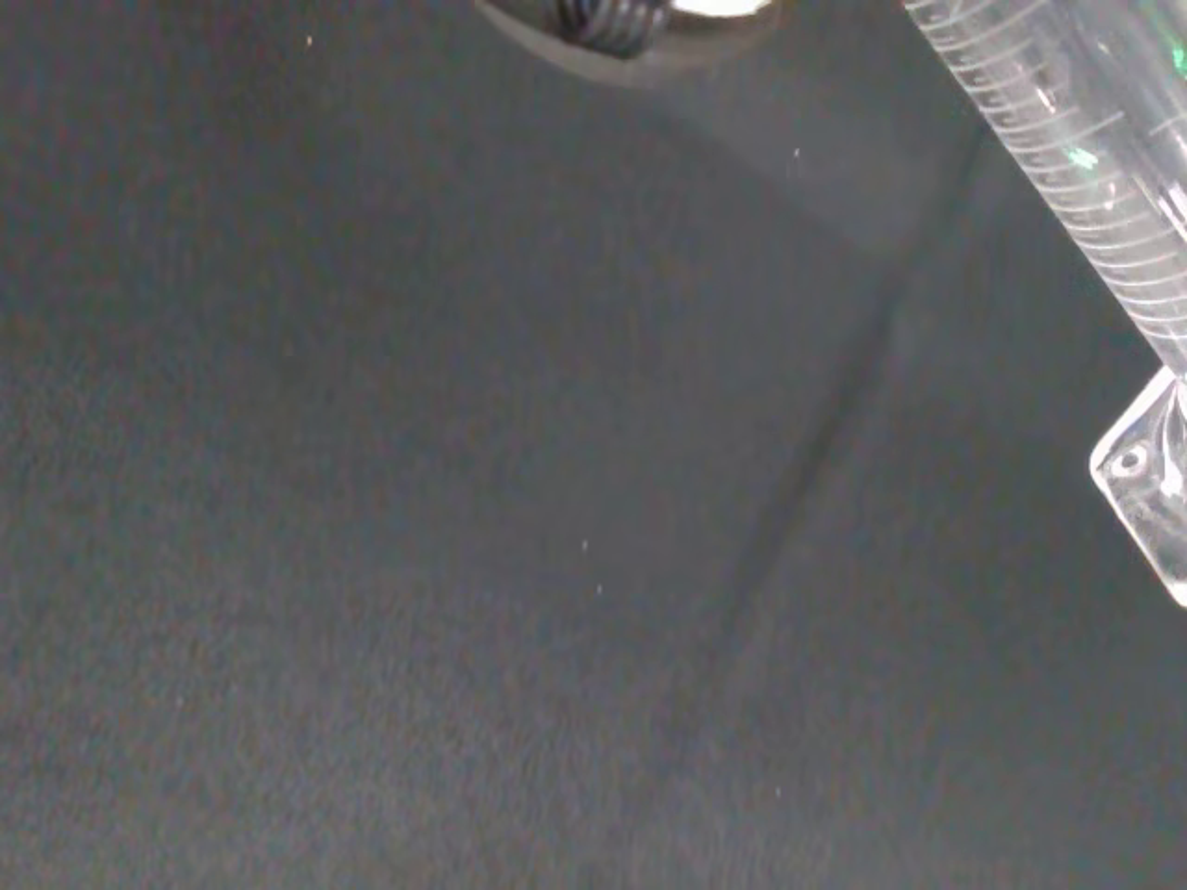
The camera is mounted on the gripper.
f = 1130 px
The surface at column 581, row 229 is 0.0cm above the work surface.
